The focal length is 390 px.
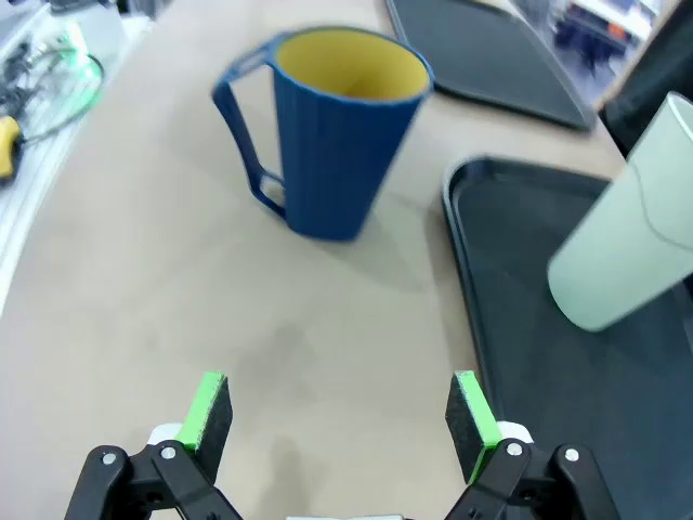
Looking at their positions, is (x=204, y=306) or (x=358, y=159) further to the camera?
(x=204, y=306)

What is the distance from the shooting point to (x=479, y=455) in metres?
0.09

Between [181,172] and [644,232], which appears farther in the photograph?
[181,172]

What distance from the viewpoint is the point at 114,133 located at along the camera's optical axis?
0.920ft

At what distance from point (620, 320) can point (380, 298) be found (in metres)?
0.21

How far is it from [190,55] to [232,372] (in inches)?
13.18

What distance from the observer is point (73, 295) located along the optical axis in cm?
20.8

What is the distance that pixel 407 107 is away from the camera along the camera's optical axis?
0.16 meters

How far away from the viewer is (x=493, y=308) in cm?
24.9

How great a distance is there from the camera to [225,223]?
25.3 centimetres

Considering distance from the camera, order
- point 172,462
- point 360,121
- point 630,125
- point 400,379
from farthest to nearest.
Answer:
1. point 630,125
2. point 400,379
3. point 360,121
4. point 172,462

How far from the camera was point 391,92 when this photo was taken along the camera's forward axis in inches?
8.21

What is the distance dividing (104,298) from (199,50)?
0.962 feet

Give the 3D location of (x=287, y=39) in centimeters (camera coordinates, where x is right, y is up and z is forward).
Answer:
(-3.0, 11.6, 17.4)

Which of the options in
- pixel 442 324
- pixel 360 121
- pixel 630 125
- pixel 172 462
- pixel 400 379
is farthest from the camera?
pixel 630 125

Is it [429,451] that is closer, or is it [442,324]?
[429,451]

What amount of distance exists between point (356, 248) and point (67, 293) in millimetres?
196

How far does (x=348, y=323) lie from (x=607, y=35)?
2983mm

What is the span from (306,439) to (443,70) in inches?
15.57

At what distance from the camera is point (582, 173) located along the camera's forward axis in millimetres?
328

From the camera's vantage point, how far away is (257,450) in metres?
0.19

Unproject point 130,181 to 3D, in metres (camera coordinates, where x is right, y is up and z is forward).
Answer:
(-0.163, 0.065, 0.258)

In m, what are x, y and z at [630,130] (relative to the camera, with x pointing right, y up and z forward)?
(0.392, 0.191, 0.417)
